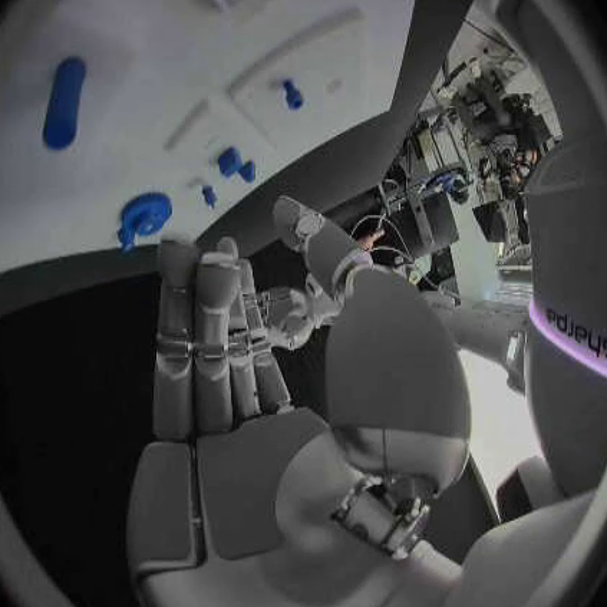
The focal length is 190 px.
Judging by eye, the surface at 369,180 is 531 millimetres from the camera.
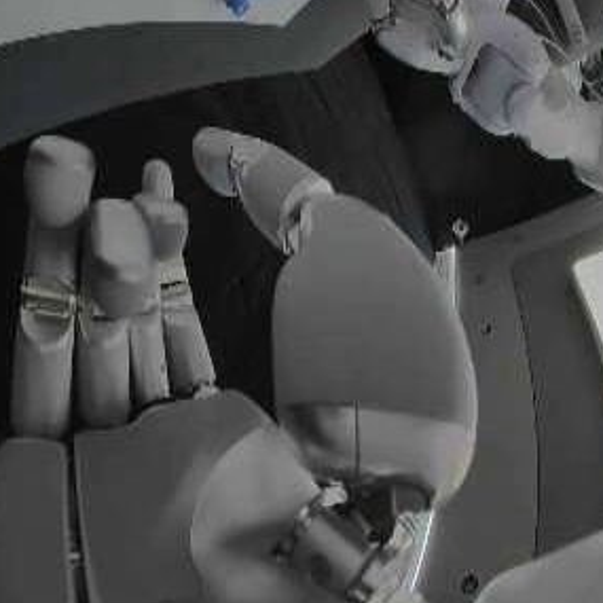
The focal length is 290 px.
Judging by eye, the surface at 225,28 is 256 millimetres from the camera.
